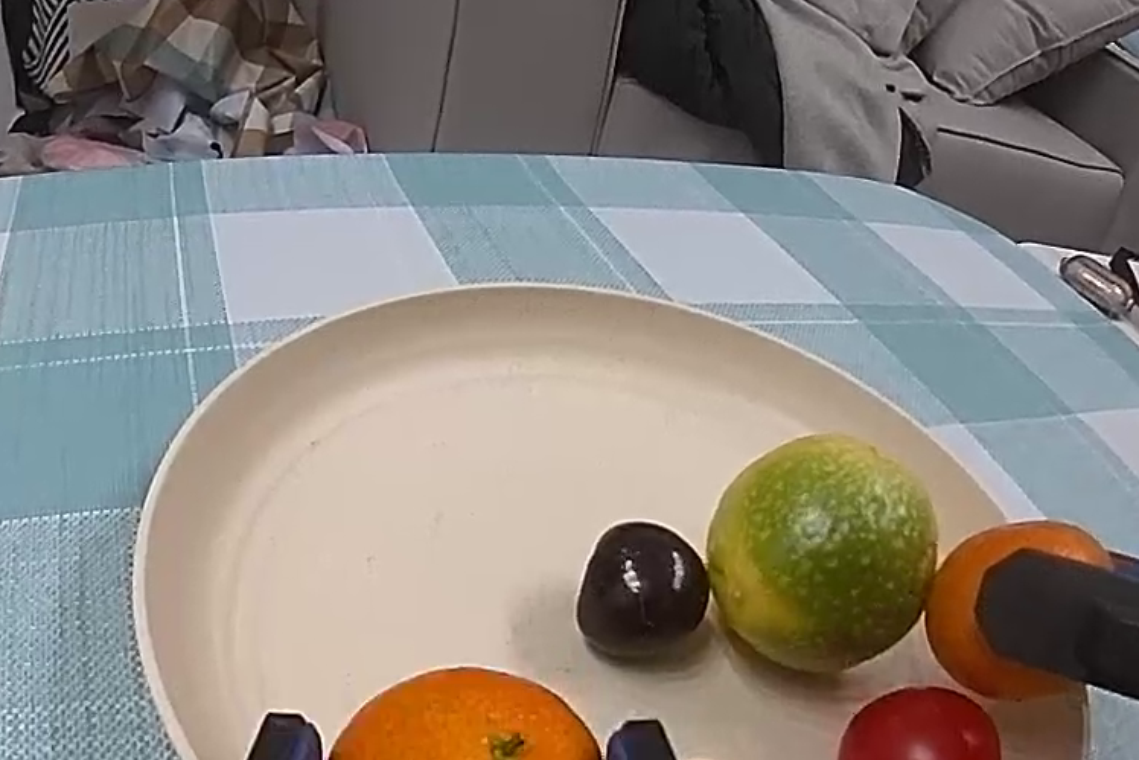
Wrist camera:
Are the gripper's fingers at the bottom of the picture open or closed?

Open, spread apart

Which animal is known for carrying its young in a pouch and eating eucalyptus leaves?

The koala

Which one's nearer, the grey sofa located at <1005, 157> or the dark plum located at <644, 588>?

the dark plum

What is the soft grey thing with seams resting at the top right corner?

It's a cushion on the sofa.

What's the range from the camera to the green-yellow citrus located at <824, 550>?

~16.1 centimetres

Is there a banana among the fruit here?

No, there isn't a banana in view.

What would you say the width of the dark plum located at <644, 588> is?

~2.5 centimetres

